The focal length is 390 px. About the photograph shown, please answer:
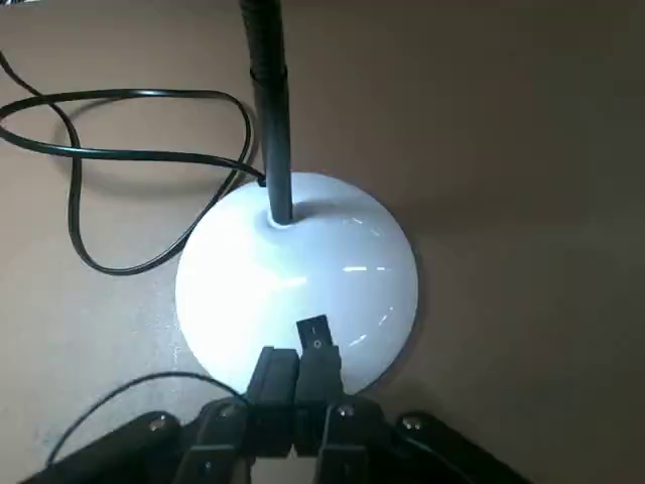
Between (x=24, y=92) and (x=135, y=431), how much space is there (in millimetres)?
289

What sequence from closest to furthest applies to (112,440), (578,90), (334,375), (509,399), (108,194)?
(112,440) → (334,375) → (509,399) → (108,194) → (578,90)

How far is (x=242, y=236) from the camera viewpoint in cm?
22.6

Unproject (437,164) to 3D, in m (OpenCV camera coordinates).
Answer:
(0.077, -0.056, 0.267)

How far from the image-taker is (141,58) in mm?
287

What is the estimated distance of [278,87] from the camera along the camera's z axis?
0.12m

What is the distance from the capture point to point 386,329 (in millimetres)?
217

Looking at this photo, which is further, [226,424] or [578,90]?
[578,90]

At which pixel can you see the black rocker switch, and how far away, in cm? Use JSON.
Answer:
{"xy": [314, 336], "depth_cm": 19.4}

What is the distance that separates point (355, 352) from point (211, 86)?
21.2 centimetres

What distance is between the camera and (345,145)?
269mm

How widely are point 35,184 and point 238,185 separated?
130 mm

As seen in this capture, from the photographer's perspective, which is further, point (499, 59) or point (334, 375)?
point (499, 59)

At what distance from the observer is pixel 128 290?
0.23 m

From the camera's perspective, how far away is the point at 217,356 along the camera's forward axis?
210 millimetres

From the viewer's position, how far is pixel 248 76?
11.24 inches

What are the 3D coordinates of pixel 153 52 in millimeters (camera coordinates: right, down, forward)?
(-129, -145, 289)

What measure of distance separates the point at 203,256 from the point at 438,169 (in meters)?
0.16
